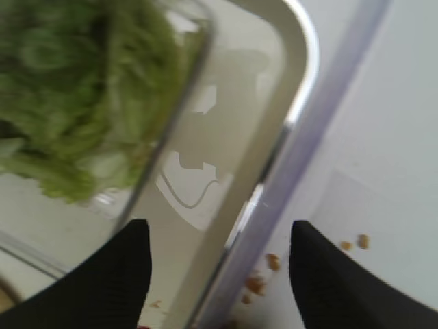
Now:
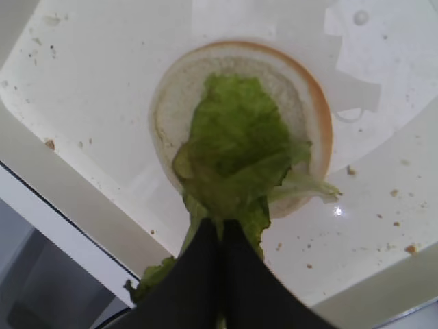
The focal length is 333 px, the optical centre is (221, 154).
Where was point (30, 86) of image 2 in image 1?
out of view
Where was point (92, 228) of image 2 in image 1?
out of view
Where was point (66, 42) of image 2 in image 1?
out of view
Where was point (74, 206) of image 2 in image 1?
out of view
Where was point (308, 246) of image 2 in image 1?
out of view
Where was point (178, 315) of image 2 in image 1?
on the gripper
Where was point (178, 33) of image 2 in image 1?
out of view
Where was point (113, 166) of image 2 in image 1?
out of view
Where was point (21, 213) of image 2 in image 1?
out of view
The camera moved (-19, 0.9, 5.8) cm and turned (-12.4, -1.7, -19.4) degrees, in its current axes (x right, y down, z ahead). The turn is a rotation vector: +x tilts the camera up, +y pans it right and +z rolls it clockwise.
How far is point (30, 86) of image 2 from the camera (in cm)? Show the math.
Same point in image 1: out of view, so can't triangulate
Estimated depth ≈ 18.9 cm
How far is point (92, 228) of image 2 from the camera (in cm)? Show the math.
Same point in image 1: out of view, so can't triangulate
Estimated depth ≈ 19.8 cm
